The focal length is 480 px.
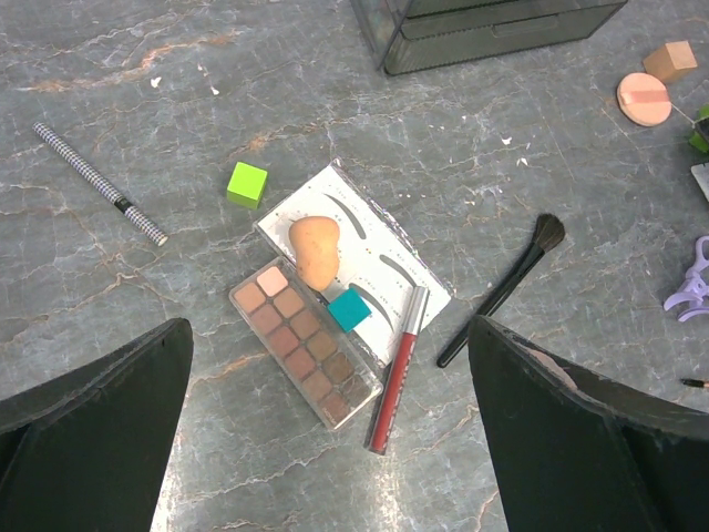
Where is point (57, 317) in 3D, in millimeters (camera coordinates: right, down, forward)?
(-211, 36, 327)

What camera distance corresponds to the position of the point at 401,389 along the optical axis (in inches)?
14.68

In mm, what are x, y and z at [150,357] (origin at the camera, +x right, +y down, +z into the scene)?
(-49, 22, 112)

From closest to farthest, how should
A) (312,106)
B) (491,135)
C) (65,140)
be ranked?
(65,140) < (312,106) < (491,135)

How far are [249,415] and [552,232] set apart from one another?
30.1 cm

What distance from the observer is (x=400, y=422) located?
0.372 m

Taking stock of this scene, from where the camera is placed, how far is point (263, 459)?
13.43 inches

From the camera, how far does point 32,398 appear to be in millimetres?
83

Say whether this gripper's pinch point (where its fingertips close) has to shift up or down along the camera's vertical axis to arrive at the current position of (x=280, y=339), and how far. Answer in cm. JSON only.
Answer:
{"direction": "down", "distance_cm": 3.7}

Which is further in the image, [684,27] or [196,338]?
[684,27]

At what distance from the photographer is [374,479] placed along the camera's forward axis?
14.08 inches

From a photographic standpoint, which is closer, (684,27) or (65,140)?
(65,140)

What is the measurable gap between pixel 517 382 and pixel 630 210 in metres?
0.439

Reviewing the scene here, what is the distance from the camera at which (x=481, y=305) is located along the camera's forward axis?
410mm

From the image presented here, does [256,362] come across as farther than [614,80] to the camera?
No

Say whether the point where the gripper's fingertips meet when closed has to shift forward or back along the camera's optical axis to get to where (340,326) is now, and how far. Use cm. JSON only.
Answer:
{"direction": "forward", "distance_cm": 21.5}

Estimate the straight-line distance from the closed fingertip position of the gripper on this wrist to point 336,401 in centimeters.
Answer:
22.5

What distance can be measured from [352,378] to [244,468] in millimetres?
101

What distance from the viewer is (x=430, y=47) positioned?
0.409 m

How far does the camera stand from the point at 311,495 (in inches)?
13.55

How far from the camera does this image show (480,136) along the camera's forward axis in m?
0.448

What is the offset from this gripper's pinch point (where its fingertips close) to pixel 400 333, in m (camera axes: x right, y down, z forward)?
(0.045, 0.035, 0.236)

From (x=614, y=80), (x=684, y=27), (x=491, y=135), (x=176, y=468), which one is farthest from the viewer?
(x=684, y=27)

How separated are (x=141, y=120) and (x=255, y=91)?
0.096 meters

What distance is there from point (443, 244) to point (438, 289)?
1.59 inches

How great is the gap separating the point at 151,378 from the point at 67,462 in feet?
0.118

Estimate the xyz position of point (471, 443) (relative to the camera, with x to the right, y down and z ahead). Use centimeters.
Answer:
(9.2, 14.1, 38.2)
